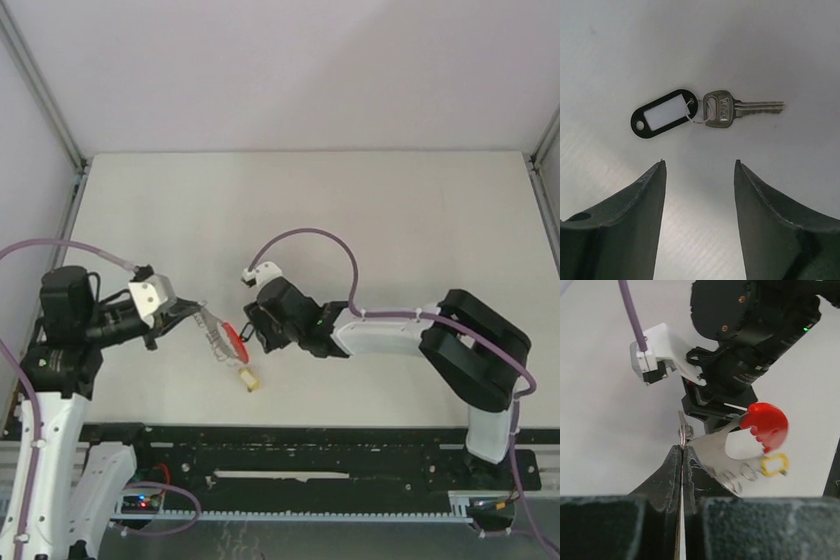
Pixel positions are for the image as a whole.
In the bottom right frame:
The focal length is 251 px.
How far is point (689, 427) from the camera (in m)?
0.410
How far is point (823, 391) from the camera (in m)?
0.396
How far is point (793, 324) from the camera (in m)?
0.215
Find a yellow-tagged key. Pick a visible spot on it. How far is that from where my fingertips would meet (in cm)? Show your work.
Where the fingertips would meet: at (682, 451), depth ≈ 14.9 cm
Yellow-tagged key: at (774, 464), depth ≈ 36.3 cm
Ahead = object depth - fingertip depth = 36.3 - 14.9 = 21.4 cm
Right of the fingertips ≈ 13.0 cm
Down from the fingertips ≈ 4.6 cm
Total distance = sqrt(ahead^2 + right^2 + down^2) = sqrt(21.4^2 + 13.0^2 + 4.6^2) = 25.5 cm
